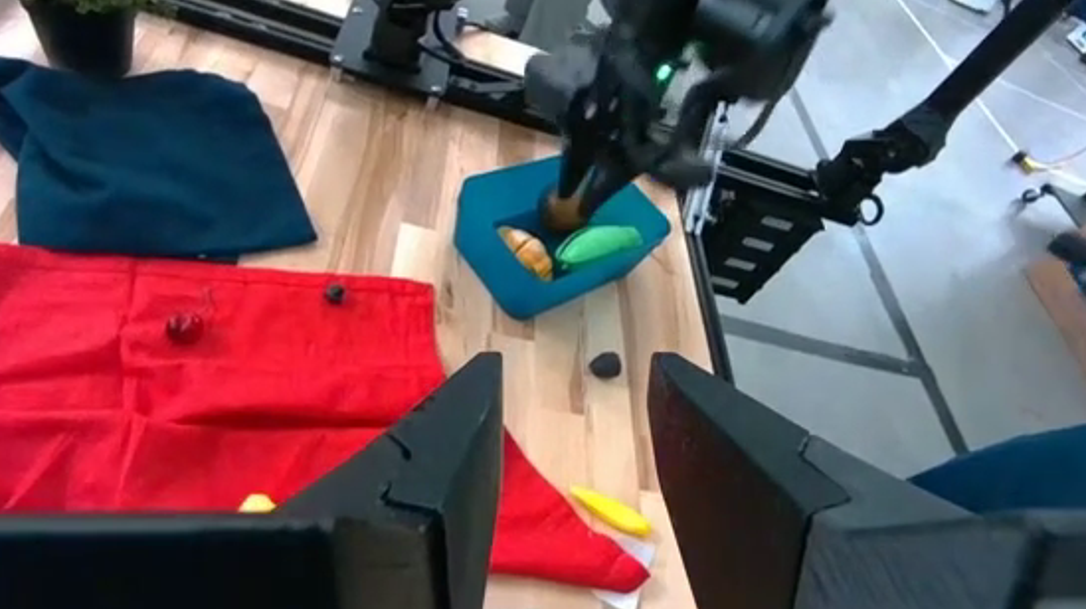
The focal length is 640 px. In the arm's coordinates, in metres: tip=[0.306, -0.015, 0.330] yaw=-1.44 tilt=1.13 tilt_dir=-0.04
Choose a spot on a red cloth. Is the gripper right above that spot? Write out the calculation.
Red cloth: at (70, 414)
Spot straight below the gripper: below the picture
Gap right in the picture ~ -0.188 m
Gap up in the picture ~ 0.138 m
Picture right, in the arm's axes = (cos(yaw), sin(yaw)) = (cos(-1.44), sin(-1.44)) = (0.130, -0.991)
Picture up, in the arm's axes = (-sin(yaw), cos(yaw)) = (0.991, 0.130)
Move = gap right * picture right + gap up * picture up = -0.188 * (0.130, -0.991) + 0.138 * (0.991, 0.130) = (0.112, 0.204) m
Target = tip + move = (0.306, -0.015) + (0.112, 0.204) = (0.418, 0.189) m
Length of the move = sqrt(0.112**2 + 0.204**2) = 0.233 m
Lined up (within 0.02 m)? 0.233 >= 0.02, so no
